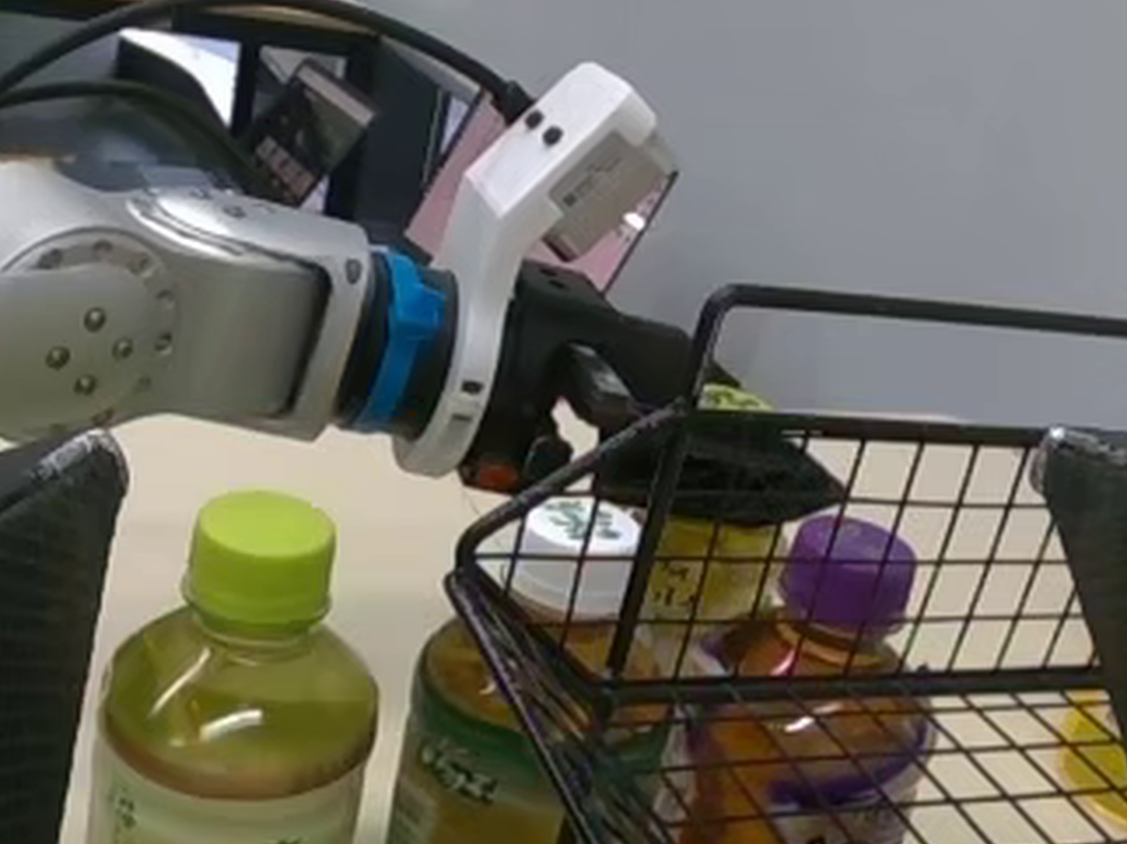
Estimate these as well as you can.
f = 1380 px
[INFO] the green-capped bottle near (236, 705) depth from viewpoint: 281 millimeters.
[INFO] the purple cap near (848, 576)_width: 28 millimeters.
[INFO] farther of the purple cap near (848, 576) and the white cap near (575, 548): The purple cap.
